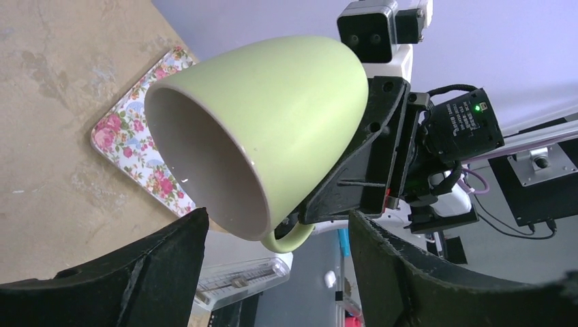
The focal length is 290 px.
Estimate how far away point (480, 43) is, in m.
0.61
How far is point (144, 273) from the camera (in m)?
0.08
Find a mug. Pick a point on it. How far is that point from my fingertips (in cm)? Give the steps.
Where the fingertips would meet: at (277, 214), depth ≈ 14.8 cm
Mug: at (253, 115), depth ≈ 10.4 cm
Forward = object depth − fingertip depth = 10.4 − 14.8 = -4.4 cm
Right of the fingertips ≈ -0.6 cm
Down from the fingertips ≈ -4.2 cm
Straight-line distance = √(forward² + right² + down²) = √((-4.4)² + (-0.6)² + (-4.2)²) = 6.1 cm
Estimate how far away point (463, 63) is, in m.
0.64
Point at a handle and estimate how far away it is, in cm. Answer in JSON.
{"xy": [283, 245], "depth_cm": 17.0}
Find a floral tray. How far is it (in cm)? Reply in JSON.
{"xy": [121, 139], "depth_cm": 42.3}
